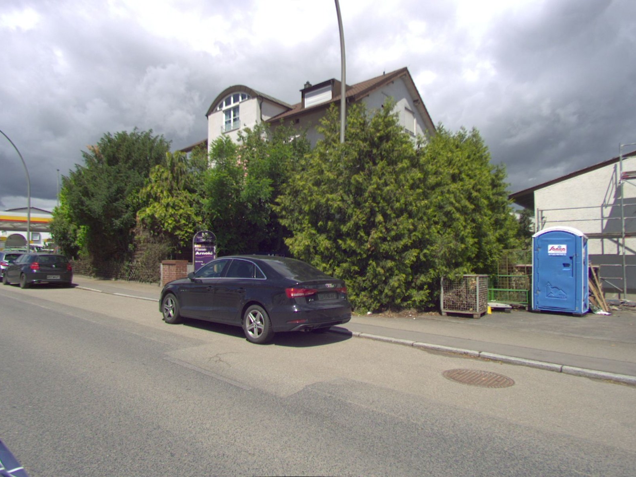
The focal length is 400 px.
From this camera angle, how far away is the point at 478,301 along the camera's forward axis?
9172mm

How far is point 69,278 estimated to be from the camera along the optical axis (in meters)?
15.5

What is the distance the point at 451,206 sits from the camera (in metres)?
11.0

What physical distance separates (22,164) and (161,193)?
17170 millimetres

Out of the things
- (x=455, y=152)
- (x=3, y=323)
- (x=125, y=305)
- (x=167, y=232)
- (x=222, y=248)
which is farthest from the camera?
(x=222, y=248)

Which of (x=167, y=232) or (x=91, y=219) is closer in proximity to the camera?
(x=167, y=232)

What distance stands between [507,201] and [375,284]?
22.4ft

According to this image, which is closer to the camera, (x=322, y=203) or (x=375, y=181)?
(x=375, y=181)

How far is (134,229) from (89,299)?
17.3 feet

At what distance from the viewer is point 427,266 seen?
10.3m

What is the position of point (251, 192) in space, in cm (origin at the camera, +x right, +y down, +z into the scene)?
(-268, -180, 1579)

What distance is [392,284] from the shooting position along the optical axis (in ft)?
29.2

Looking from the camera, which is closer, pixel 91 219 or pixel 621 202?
pixel 621 202

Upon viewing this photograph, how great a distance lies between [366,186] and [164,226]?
9.93 meters

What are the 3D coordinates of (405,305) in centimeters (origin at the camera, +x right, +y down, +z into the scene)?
(204, 154, 945)

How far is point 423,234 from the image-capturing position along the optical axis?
946 cm

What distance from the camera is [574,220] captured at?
15715mm

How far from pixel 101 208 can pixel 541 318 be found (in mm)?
16396

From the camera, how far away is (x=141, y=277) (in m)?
16.6

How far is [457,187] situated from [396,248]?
3.44 metres

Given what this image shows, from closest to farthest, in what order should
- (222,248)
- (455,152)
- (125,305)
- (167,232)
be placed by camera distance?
(125,305)
(455,152)
(167,232)
(222,248)

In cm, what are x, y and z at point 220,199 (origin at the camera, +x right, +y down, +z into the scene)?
(-436, -168, 1748)

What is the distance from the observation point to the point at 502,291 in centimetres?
1166
